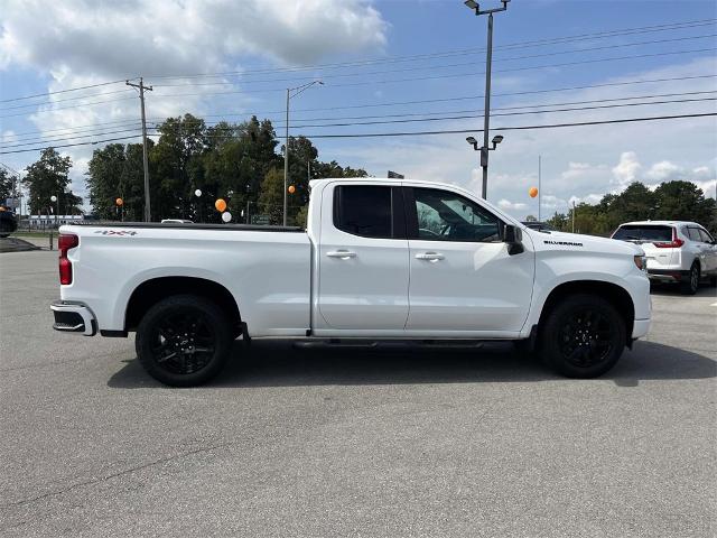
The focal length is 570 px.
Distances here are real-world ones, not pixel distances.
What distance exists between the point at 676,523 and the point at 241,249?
387 centimetres

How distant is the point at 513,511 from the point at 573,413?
187 cm

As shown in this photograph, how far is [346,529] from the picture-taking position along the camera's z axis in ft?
9.66

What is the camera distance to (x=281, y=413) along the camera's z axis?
15.5 ft

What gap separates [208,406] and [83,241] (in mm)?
1893

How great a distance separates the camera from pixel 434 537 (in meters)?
2.88

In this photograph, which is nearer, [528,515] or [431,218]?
[528,515]

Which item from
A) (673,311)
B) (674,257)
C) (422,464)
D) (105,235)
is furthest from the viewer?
(674,257)

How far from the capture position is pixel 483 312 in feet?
18.2

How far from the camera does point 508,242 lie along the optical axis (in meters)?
5.47

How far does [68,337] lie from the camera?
25.4ft

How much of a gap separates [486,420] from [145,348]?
3.11m

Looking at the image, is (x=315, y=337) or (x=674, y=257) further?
(x=674, y=257)

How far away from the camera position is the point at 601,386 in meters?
5.55

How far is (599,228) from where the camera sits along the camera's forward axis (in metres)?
65.8

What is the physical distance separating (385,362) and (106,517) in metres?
3.74

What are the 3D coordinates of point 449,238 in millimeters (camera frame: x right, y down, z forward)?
(893, -301, 5555)

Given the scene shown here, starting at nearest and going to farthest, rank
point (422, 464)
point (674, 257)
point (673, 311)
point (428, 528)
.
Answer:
point (428, 528) → point (422, 464) → point (673, 311) → point (674, 257)

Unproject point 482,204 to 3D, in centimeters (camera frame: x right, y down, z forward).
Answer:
(123, -64, 564)

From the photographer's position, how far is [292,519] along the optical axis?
3039mm

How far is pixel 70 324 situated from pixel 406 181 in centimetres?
343

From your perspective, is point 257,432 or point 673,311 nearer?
point 257,432

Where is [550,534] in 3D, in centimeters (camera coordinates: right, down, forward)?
(99, 136, 292)
